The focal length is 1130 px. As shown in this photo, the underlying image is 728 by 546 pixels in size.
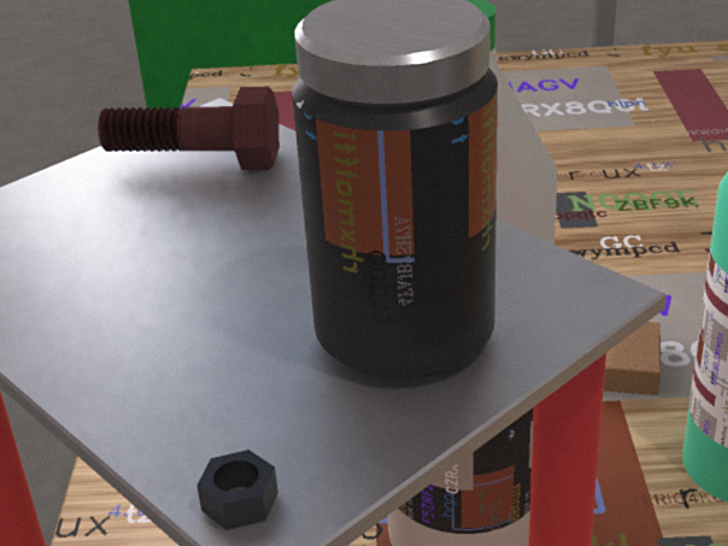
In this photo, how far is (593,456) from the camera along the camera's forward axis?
0.433 metres

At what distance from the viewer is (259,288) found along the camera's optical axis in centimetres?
41.1

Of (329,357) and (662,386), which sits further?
(662,386)

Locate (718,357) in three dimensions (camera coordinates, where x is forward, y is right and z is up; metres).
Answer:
(0.617, 0.194, -0.046)

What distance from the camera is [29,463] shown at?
6.222 feet

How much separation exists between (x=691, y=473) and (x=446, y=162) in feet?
1.397

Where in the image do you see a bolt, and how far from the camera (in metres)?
[200,129], 0.480 metres

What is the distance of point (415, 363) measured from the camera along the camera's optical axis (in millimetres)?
351

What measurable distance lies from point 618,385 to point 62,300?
0.437 metres

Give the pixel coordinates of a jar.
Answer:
(398, 178)

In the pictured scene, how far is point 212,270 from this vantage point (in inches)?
16.64

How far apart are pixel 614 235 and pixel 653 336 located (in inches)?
6.51

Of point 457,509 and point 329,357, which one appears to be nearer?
point 329,357

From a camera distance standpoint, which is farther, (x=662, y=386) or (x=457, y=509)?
(x=662, y=386)

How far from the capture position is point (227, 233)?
445mm

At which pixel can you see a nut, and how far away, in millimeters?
[242, 502], 307 millimeters

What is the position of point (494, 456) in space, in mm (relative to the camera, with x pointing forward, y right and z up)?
(566, 66, -92)

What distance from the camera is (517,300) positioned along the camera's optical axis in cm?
39.6

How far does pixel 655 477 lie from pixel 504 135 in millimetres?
286

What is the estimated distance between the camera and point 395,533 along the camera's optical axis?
62.9 centimetres
